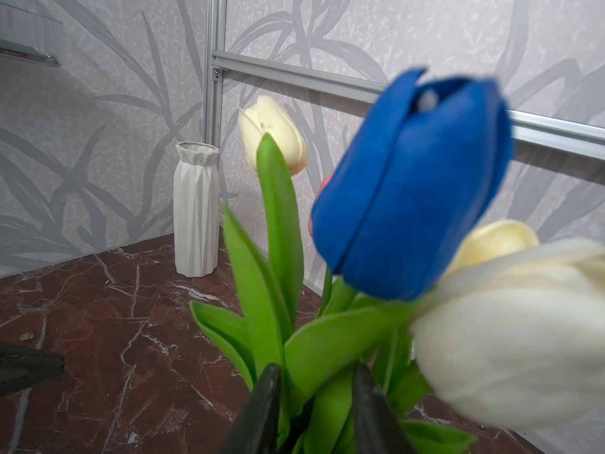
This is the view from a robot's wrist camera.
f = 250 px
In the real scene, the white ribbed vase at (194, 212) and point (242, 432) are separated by 45.3 cm, point to point.
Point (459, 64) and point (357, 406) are 44.6 cm apart.
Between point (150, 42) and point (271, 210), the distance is 63.9 cm.
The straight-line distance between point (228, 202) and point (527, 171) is 67.3 cm.
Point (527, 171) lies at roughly 33.9 cm from the camera.
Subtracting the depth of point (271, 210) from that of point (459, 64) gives 25.5 cm.
